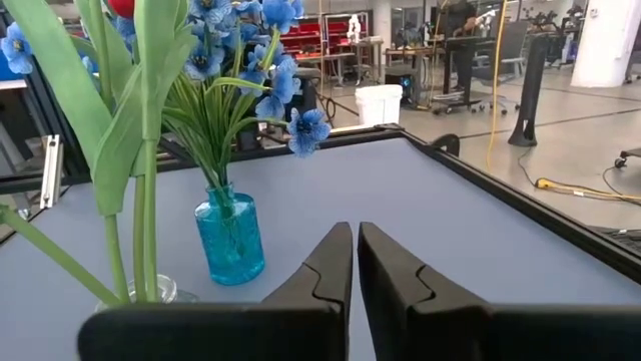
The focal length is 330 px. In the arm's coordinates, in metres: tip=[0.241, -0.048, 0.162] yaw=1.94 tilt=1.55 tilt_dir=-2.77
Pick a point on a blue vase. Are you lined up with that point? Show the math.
Blue vase: pixel (225, 215)
Spot straight below the gripper: below the image
Error right in the image ≈ -0.119 m
Error up in the image ≈ 0.200 m
Image right, in the arm's axes = (cos(yaw), sin(yaw)) = (cos(1.94), sin(1.94)) = (-0.361, 0.933)
Image up, in the arm's axes = (-sin(yaw), cos(yaw)) = (-0.933, -0.361)
Move = error right × image right + error up × image up = -0.119 × (-0.361, 0.933) + 0.200 × (-0.933, -0.361) = (-0.144, -0.183) m
Goal = tip + move = (0.241, -0.048) + (-0.144, -0.183) = (0.097, -0.231) m
Distance to move = √((-0.144)² + (-0.183)²) = 0.233 m
Lined up (within 0.02 m)? 0.233 ≥ 0.02, so no
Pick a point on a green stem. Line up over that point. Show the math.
Green stem: pixel (138, 199)
Spot straight below the gripper: below the image
Error right in the image ≈ -0.105 m
Error up in the image ≈ 0.052 m
Image right, in the arm's axes = (cos(yaw), sin(yaw)) = (cos(1.94), sin(1.94)) = (-0.361, 0.933)
Image up, in the arm's axes = (-sin(yaw), cos(yaw)) = (-0.933, -0.361)
Move = error right × image right + error up × image up = -0.105 × (-0.361, 0.933) + 0.052 × (-0.933, -0.361) = (-0.011, -0.117) m
Goal = tip + move = (0.241, -0.048) + (-0.011, -0.117) = (0.230, -0.165) m
Distance to move = √((-0.011)² + (-0.117)²) = 0.118 m
Lined up before moving (within 0.02 m)? 0.118 ≥ 0.02, so no
